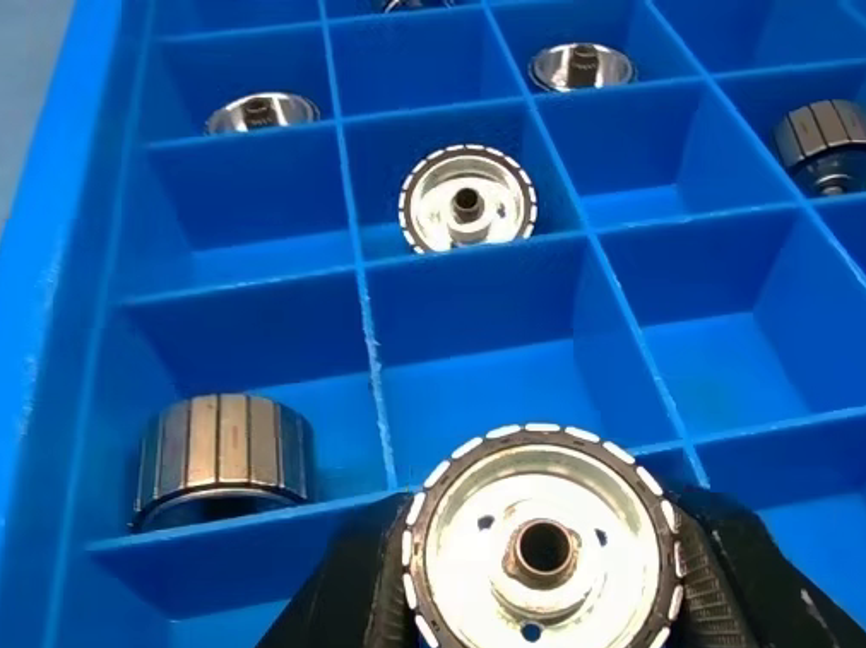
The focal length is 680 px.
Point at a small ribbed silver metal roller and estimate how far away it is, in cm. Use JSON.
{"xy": [221, 453], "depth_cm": 12.0}
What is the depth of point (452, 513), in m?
0.10
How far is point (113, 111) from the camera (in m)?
0.16
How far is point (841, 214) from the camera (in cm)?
16.0
